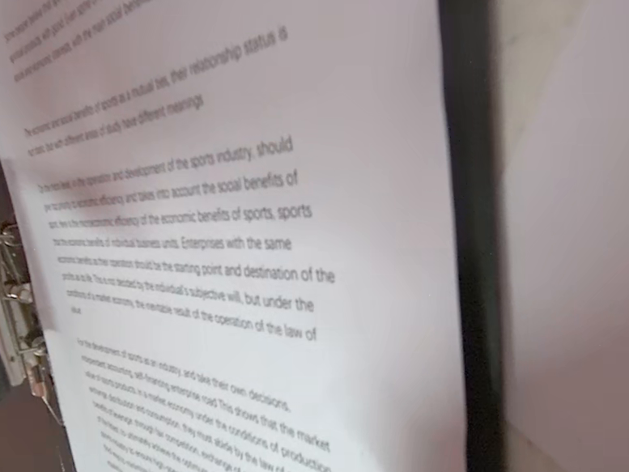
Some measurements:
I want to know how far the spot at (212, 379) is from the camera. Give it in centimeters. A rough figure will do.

15 centimeters

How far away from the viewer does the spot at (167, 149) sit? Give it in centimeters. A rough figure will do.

14 centimeters

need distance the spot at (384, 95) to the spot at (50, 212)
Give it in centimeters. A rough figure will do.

16 centimeters

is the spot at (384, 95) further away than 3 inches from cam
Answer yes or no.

yes

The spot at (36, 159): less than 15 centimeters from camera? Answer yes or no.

no

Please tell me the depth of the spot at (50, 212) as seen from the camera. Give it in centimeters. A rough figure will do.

21 centimeters

